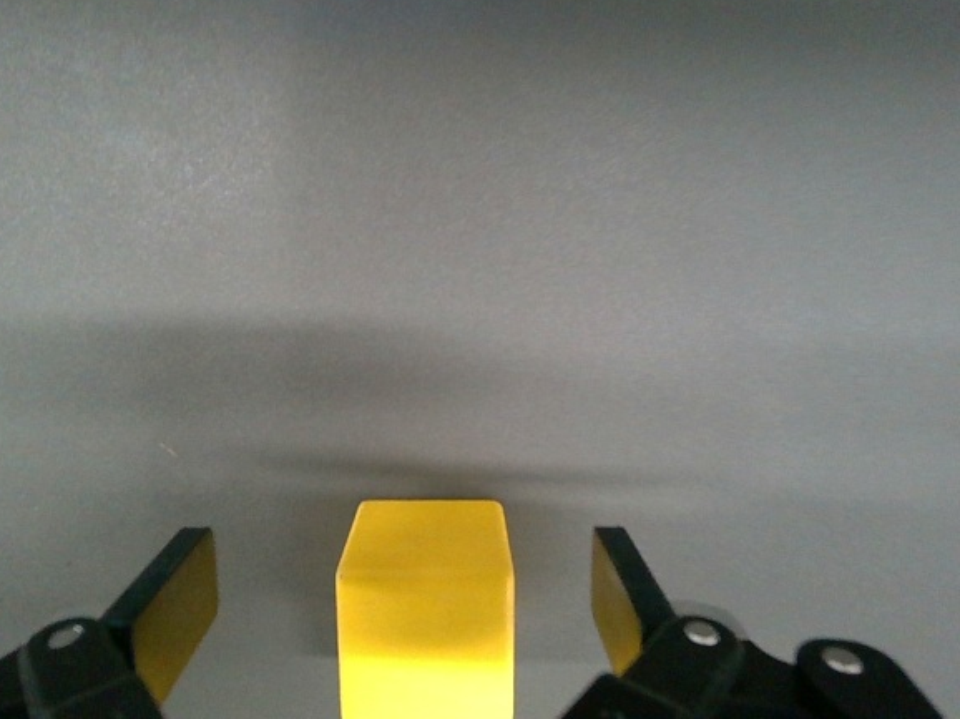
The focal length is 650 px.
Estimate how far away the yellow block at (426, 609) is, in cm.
17.3
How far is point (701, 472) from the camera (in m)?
0.221
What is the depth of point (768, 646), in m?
0.229
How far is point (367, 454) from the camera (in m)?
0.221
